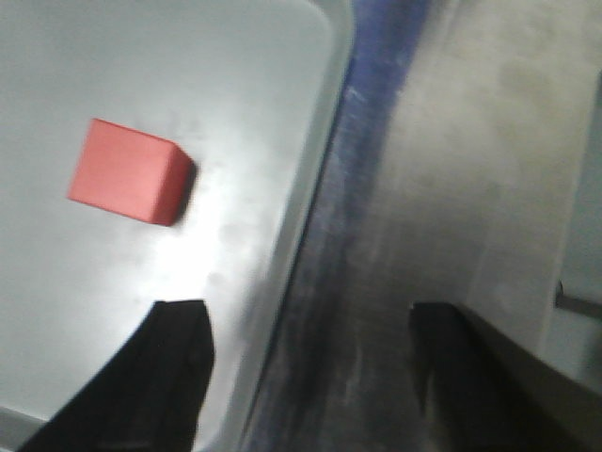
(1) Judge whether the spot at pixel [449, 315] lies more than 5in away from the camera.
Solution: no
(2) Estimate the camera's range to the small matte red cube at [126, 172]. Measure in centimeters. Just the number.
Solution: 19.4
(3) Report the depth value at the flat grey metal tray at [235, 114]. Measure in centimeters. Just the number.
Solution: 24.1
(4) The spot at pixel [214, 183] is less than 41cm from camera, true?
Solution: yes
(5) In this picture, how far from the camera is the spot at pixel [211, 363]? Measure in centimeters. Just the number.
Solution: 11.7
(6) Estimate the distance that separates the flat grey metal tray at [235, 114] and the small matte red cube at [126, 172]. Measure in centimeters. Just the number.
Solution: 7.0
